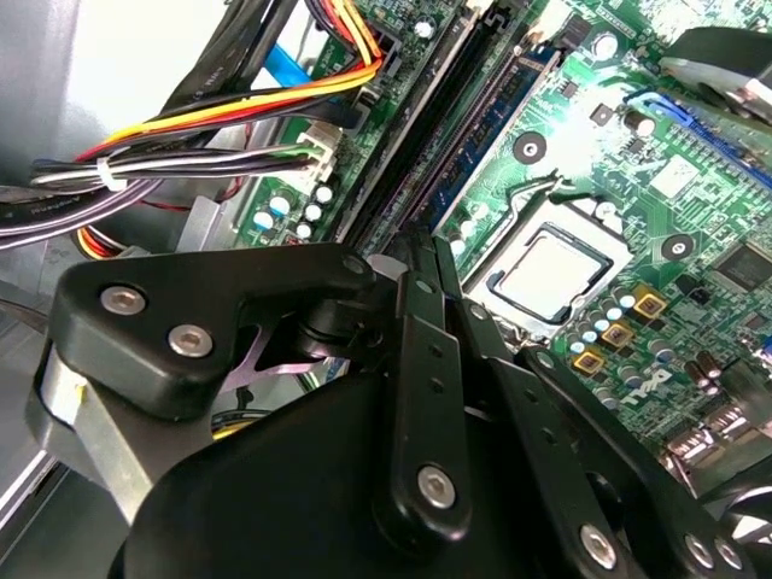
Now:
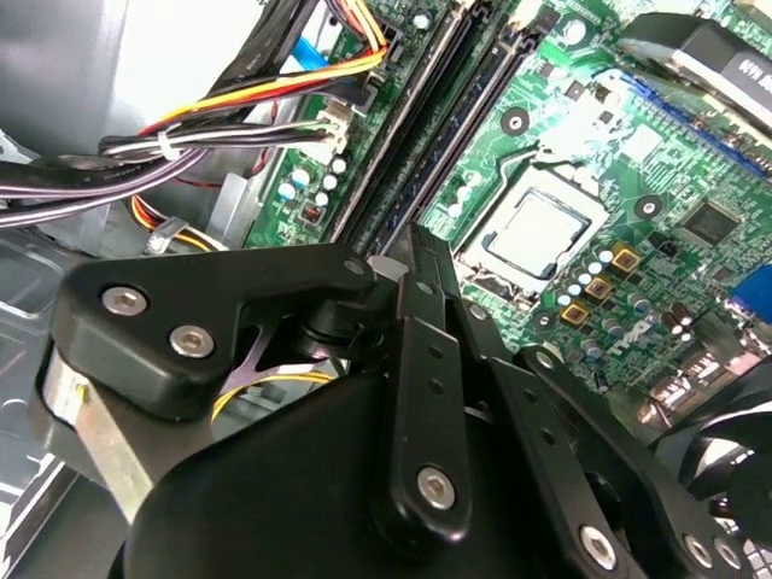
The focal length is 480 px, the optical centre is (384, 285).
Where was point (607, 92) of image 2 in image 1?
[639, 117]
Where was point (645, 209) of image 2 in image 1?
[675, 249]
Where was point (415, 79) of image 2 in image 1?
[416, 96]
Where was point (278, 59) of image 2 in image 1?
[247, 73]
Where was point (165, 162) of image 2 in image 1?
[110, 193]
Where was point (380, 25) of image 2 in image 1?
[374, 34]
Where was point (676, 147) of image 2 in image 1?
[714, 182]
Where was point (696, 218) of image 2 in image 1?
[732, 261]
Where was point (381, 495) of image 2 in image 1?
on the gripper
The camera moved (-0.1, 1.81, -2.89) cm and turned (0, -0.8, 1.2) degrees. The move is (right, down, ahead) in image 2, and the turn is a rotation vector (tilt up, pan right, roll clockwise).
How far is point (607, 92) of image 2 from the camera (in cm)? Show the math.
Same point in image 1: (639, 117)
Lens distortion: small
Corrected for the turn = (639, 117) rotated by (0, 0.8, -1.2) degrees = (644, 110)
Shift in x = 644 − 607 = 37 px
Pixels from centre = 644 − 384 = 260 px
Depth = (focal length × move right − pixels from centre × move ahead) / shift = (480 × (-0.1) − 260 × (-2.89)) / 37 = (-48 − (-751.4)) / 37 = 703.4 / 37 = 19.0 cm
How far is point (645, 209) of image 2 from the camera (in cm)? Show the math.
Same point in image 1: (675, 249)
Lens distortion: small
Corrected for the turn = (675, 249) rotated by (0, 0.8, -1.2) degrees = (683, 242)
Shift in x = 683 − 645 = 38 px
Pixels from centre = 683 − 384 = 299 px
Depth = (focal length × move right − pixels from centre × move ahead) / shift = (480 × (-0.1) − 299 × (-2.89)) / 38 = (-48 − (-864.11)) / 38 = 816.11 / 38 = 21.5 cm
